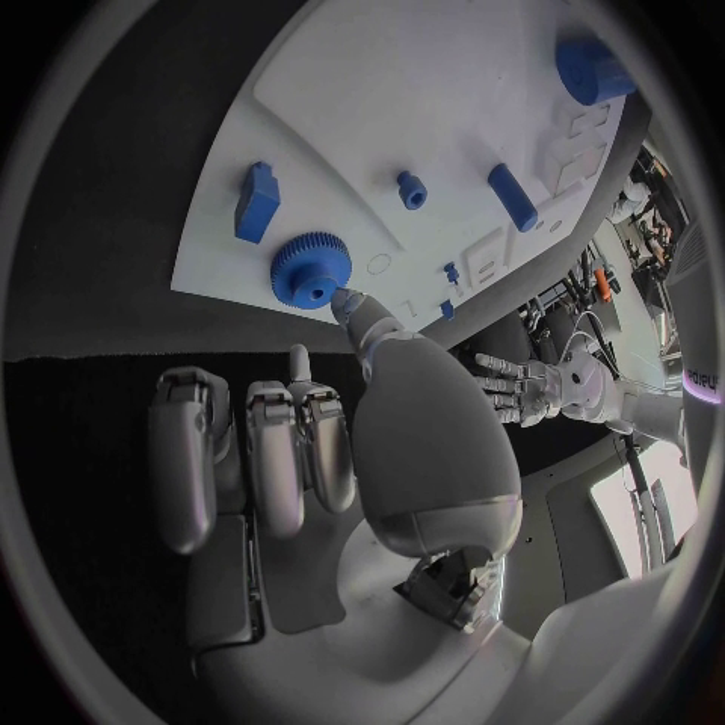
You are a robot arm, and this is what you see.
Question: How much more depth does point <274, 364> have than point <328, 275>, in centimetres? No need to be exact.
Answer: 13

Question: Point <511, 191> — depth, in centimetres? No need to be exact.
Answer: 9

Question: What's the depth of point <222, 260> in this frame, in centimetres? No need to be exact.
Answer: 11

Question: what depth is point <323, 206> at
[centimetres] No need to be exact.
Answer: 11

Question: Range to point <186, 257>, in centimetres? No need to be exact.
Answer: 9

